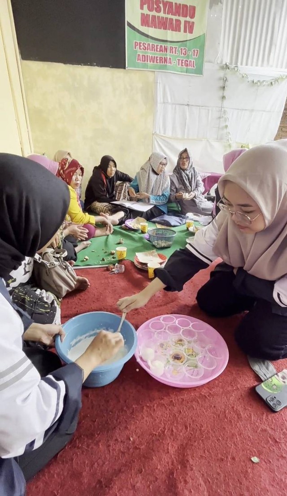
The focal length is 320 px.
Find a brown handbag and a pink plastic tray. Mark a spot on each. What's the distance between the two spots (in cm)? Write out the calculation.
Brown handbag: pixel (54, 272), depth ≈ 152.8 cm
Pink plastic tray: pixel (180, 351), depth ≈ 127.2 cm
Difference in the image plane ≈ 64.2 cm
Depth difference = 152.8 - 127.2 = 25.6 cm
Distance = sqrt(difference in the image plane^2 + depth difference^2) = sqrt(64.2^2 + 25.6^2) = 69.1 cm
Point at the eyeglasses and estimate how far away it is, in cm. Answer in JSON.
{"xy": [238, 215], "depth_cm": 107.8}
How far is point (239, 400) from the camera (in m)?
1.15
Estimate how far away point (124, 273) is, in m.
1.93
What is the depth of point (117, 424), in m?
1.07
